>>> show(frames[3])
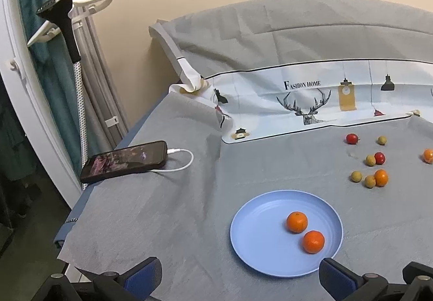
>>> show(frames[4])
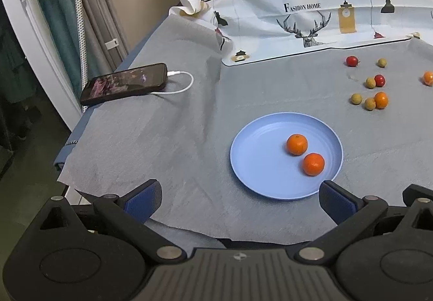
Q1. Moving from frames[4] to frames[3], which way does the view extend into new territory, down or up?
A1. up

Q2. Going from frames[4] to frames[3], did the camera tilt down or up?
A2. up

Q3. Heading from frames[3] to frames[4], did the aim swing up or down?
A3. down

